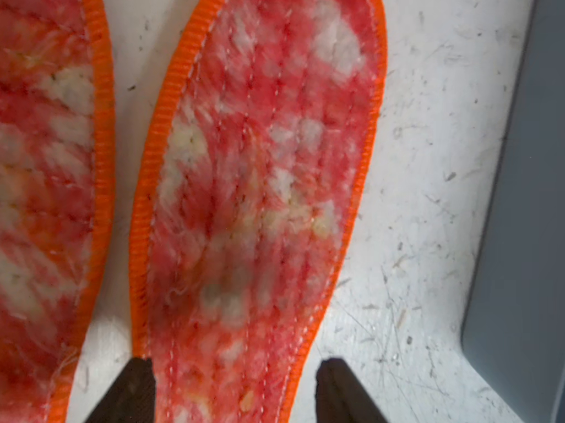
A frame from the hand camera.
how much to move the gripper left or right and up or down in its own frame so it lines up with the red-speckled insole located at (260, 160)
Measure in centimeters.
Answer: The alignment correction needed for the red-speckled insole located at (260, 160) in the tool frame is 0.7 centimeters right and 4.0 centimeters up.
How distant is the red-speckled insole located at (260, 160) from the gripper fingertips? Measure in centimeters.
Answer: About 5.5 centimeters from the red-speckled insole located at (260, 160).
